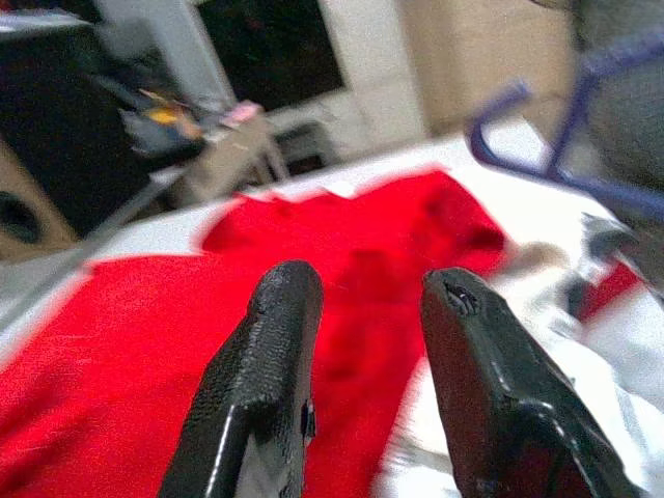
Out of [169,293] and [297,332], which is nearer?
[297,332]

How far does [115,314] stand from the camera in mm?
194

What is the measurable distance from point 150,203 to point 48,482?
85.9 cm

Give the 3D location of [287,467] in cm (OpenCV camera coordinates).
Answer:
(-0.7, 3.1, 6.2)

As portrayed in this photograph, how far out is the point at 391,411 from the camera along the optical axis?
17.7 centimetres

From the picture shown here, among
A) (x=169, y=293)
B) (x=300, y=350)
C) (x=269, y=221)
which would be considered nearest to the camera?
(x=300, y=350)

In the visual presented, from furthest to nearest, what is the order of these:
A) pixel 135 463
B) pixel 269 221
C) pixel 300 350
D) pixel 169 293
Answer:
pixel 269 221 > pixel 169 293 > pixel 135 463 > pixel 300 350

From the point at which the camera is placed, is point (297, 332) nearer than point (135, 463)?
Yes

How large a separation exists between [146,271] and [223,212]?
0.385 feet

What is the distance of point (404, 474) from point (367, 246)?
107 mm

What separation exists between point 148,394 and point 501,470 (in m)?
0.135

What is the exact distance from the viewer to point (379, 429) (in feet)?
0.562

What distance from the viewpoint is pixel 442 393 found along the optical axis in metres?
0.082

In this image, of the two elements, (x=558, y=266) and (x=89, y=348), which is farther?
(x=558, y=266)

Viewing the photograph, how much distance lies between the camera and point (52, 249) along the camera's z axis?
0.778 m

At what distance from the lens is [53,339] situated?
18.3cm

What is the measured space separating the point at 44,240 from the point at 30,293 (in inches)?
6.70

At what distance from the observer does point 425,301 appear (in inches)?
3.66

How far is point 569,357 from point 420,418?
104 mm

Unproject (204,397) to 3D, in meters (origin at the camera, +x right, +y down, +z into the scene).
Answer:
(-0.019, 0.021, 0.061)

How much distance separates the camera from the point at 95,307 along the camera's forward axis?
200 mm

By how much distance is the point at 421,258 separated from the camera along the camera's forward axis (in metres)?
0.226

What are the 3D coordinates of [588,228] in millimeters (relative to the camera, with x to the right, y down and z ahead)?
(183, -17, 301)
